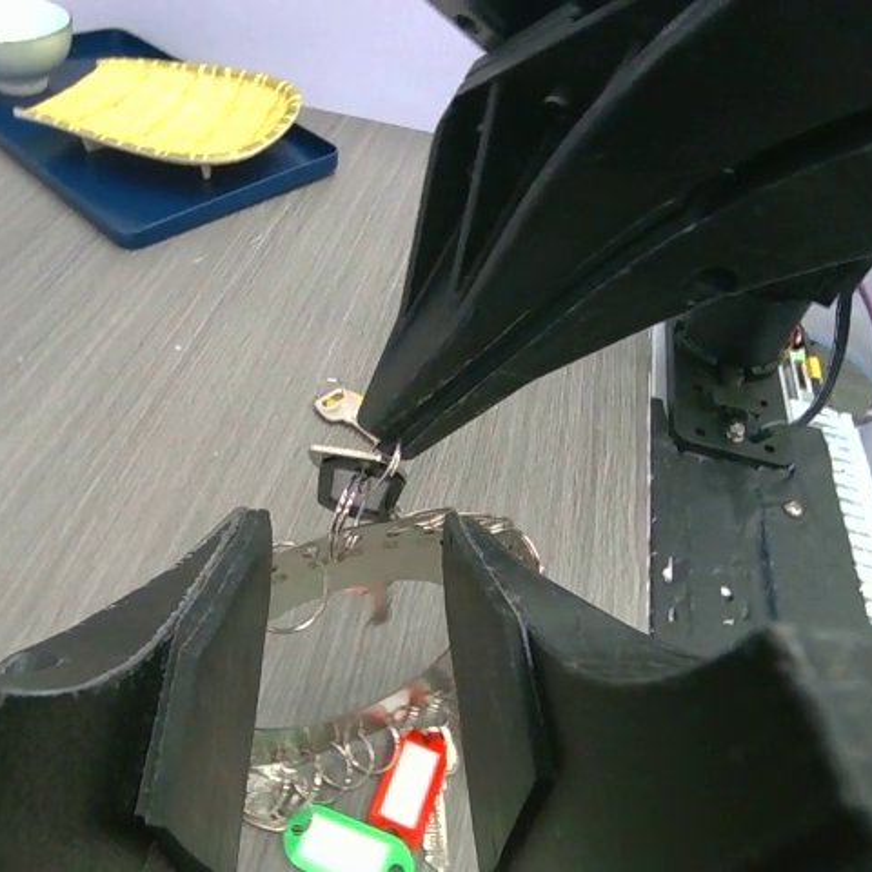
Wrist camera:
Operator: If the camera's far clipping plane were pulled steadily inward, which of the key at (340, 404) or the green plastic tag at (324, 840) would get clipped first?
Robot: The key
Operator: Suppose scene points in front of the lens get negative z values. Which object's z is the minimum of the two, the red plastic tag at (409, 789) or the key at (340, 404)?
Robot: The key
